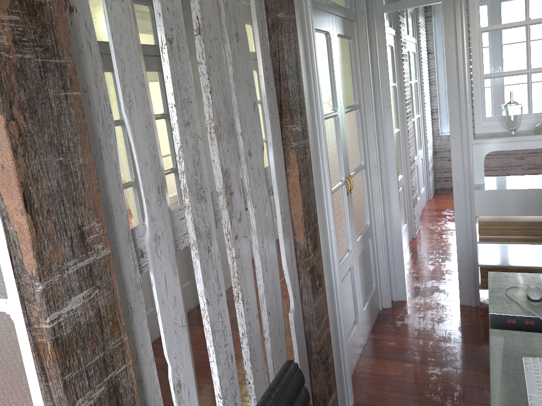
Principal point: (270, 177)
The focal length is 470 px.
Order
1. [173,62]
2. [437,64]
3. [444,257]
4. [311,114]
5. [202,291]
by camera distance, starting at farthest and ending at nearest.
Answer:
[437,64] → [444,257] → [311,114] → [202,291] → [173,62]

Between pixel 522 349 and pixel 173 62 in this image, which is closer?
pixel 173 62

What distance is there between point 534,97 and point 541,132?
0.39 m

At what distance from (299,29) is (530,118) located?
211cm

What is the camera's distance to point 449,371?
2.68 meters

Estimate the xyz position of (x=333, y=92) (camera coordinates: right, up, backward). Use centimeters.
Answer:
(36, 49, -269)

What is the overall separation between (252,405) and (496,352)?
852mm

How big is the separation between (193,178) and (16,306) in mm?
612

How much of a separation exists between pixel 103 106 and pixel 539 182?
3127mm

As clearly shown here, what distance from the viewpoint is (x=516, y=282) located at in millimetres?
2061

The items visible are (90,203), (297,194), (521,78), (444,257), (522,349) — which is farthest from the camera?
(444,257)

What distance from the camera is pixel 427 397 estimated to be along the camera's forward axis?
2.48 metres

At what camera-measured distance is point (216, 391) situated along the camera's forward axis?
144 centimetres

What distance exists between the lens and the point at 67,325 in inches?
34.8

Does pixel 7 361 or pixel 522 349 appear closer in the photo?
pixel 7 361

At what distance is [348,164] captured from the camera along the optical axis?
2.87 metres

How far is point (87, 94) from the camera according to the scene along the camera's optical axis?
1.00 meters

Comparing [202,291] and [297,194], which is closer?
[202,291]

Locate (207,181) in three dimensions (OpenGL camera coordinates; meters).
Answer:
(-0.19, -0.01, -1.43)

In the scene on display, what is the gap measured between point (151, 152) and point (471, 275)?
2863 mm

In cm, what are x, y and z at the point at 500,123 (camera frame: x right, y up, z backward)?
(166, 38, -338)

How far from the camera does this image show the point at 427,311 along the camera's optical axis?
3.40 meters

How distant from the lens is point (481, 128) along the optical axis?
344 centimetres
